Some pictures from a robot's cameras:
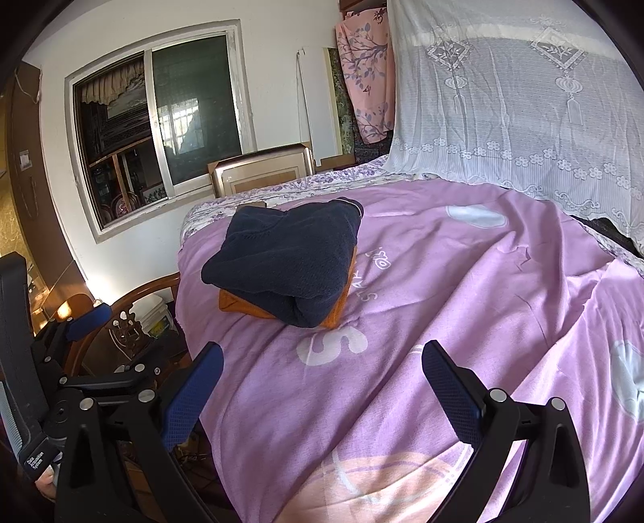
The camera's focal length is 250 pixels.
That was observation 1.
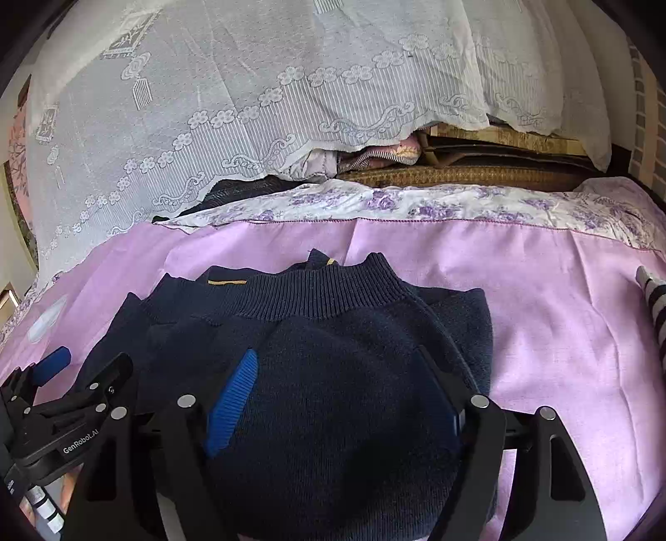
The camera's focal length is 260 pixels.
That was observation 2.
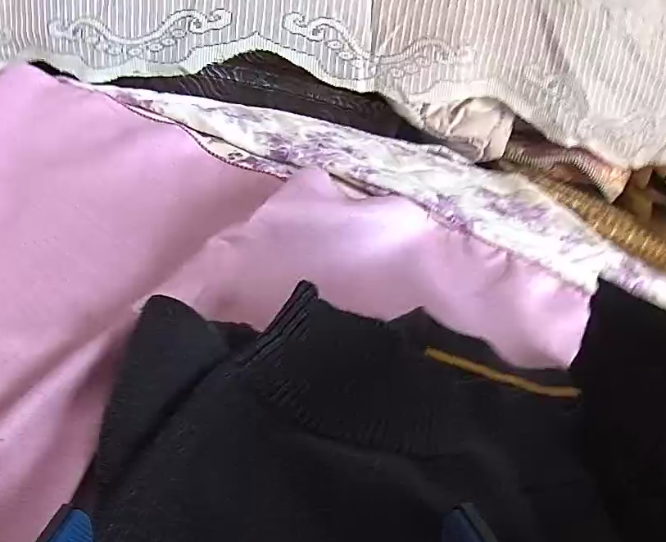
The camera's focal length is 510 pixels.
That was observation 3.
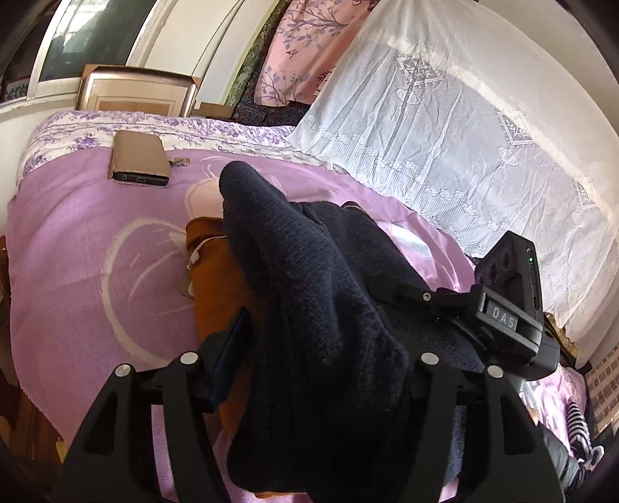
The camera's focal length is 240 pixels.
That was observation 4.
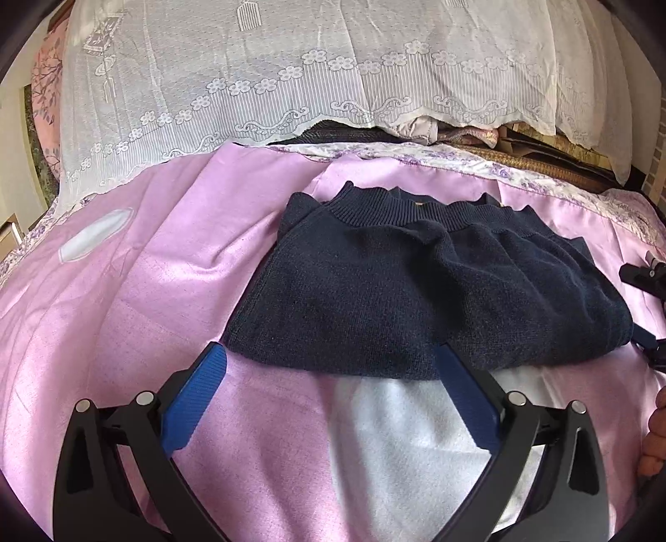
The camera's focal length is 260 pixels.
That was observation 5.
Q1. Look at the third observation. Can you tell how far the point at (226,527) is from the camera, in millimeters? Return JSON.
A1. {"value_mm": 132}

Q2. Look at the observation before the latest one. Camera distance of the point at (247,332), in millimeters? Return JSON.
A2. {"value_mm": 103}

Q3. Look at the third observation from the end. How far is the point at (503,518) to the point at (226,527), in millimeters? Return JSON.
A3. {"value_mm": 93}

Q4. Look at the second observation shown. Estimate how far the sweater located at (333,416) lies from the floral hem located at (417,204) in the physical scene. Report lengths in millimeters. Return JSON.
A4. {"value_mm": 257}

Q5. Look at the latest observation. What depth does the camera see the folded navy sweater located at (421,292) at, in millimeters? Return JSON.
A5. {"value_mm": 159}

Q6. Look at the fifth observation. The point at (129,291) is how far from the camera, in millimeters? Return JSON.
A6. {"value_mm": 140}

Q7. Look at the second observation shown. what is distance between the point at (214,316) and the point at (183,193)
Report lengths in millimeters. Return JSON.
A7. {"value_mm": 459}

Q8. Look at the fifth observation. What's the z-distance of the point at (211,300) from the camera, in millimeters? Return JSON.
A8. {"value_mm": 172}

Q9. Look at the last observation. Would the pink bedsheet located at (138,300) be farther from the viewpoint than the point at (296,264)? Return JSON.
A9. {"value": false}

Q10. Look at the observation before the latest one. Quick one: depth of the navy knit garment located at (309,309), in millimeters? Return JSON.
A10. {"value_mm": 83}

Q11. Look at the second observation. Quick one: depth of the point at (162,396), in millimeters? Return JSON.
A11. {"value_mm": 129}

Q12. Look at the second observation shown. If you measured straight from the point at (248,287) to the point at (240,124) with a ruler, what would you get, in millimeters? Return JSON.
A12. {"value_mm": 399}

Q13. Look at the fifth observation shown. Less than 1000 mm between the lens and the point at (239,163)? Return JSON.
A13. {"value": true}

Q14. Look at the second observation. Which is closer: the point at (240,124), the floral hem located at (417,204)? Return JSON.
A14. {"value": "floral hem located at (417,204)"}

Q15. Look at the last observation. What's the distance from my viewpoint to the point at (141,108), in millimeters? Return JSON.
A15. {"value_mm": 422}

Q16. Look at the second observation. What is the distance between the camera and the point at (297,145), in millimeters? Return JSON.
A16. {"value_mm": 430}

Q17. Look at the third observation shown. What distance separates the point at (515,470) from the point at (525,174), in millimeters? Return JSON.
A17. {"value_mm": 381}

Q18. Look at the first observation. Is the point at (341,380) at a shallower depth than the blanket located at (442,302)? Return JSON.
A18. {"value": true}

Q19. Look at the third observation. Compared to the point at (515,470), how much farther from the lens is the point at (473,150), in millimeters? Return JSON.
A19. {"value_mm": 309}

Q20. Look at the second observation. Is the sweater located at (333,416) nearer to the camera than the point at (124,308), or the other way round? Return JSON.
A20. {"value": "sweater located at (333,416)"}

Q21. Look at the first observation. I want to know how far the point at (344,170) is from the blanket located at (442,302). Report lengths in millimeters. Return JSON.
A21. {"value_mm": 769}

